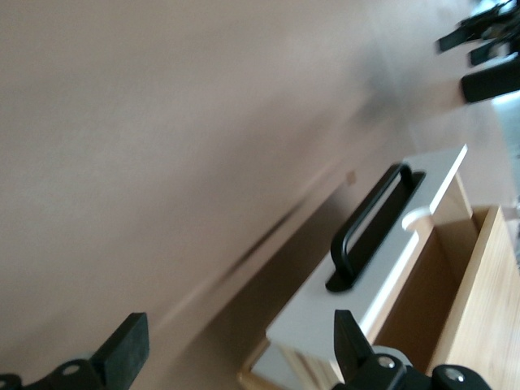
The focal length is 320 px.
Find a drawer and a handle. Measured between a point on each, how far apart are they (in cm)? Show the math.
Drawer: at (468, 308), depth ≈ 31.1 cm
Handle: at (351, 262), depth ≈ 28.8 cm
Gap across the image ≈ 13.5 cm
Depth gap = 31.1 − 28.8 = 2.3 cm
Total distance = √(gap across the image² + depth gap²) = √(13.5² + 2.3²) = 13.7 cm
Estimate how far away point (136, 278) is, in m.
0.306
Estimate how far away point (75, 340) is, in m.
0.269
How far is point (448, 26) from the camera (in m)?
0.957
